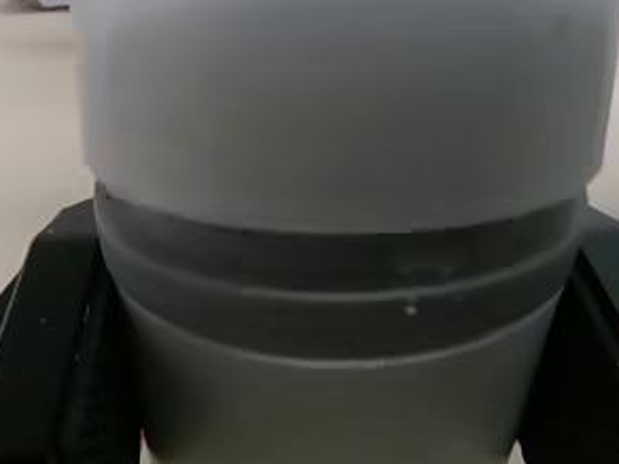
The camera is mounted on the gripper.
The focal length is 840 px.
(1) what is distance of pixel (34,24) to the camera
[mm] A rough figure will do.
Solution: around 352 mm
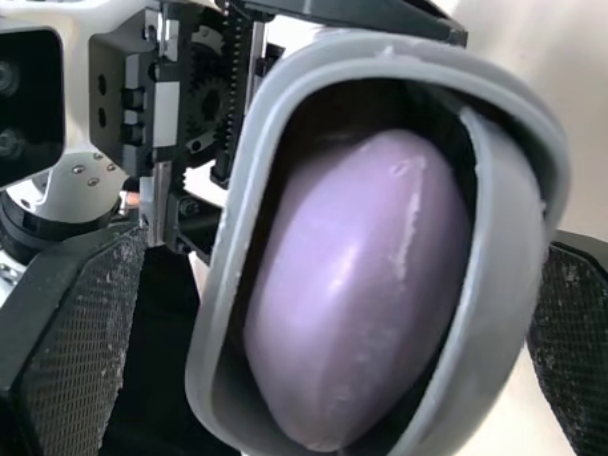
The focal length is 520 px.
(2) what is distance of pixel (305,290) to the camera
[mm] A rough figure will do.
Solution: around 63 mm
